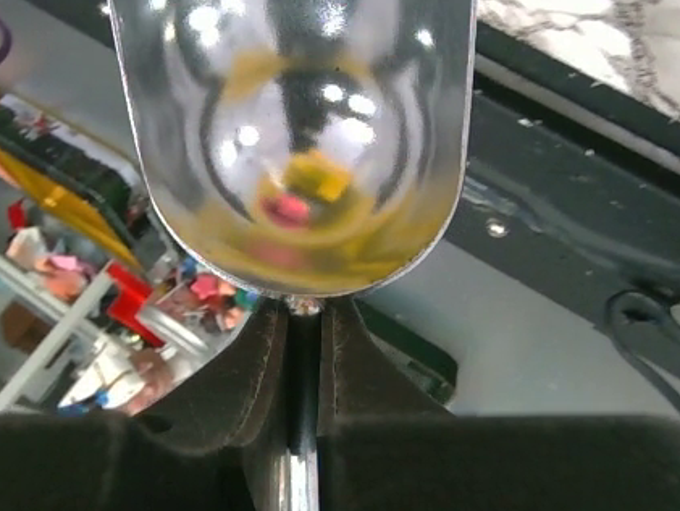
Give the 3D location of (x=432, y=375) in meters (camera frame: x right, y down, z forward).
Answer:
(0.075, 0.098, 0.528)

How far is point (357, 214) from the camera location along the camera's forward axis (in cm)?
11.9

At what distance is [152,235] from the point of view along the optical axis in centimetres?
67.9

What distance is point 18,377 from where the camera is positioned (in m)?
1.868

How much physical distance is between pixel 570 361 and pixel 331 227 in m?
0.323

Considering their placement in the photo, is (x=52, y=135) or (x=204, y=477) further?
(x=52, y=135)

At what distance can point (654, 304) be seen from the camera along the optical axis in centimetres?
28.4

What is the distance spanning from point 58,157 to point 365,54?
0.542 meters

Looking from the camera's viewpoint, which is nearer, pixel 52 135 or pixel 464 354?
pixel 464 354

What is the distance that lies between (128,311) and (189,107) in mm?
929

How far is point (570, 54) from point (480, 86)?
4.6cm

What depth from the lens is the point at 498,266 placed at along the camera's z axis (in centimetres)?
34.0

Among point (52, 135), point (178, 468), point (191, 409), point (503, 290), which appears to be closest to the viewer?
point (178, 468)

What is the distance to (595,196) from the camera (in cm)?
25.3

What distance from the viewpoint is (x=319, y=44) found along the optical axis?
0.109m

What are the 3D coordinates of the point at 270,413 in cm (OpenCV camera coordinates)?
(-0.8, 1.9, 7.8)

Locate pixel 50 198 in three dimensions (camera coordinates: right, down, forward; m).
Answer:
(-0.344, -0.068, 0.747)

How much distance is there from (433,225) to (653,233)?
0.554 ft

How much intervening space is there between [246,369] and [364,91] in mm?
52

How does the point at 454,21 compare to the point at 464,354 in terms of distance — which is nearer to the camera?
the point at 454,21

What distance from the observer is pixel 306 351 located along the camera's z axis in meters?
0.103

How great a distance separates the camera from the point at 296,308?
122 millimetres

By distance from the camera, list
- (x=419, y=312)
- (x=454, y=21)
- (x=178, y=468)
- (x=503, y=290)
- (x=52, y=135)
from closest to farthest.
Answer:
(x=178, y=468)
(x=454, y=21)
(x=503, y=290)
(x=419, y=312)
(x=52, y=135)
